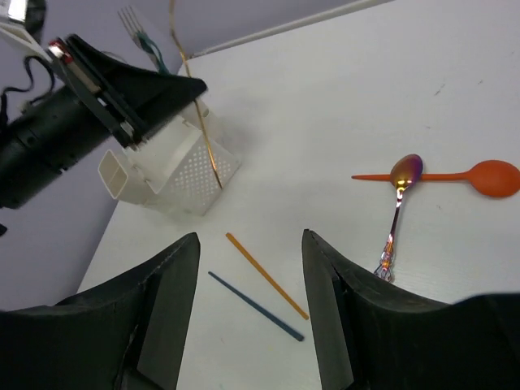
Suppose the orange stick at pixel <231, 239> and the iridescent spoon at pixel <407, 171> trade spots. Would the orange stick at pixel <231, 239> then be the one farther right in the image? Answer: yes
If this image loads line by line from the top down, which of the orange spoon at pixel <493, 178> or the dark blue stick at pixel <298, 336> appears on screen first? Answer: the orange spoon
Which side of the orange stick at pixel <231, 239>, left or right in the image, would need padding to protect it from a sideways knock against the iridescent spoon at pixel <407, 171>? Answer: right
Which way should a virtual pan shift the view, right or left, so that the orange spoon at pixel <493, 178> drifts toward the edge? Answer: left
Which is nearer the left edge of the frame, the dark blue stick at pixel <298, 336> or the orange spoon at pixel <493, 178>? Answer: the dark blue stick
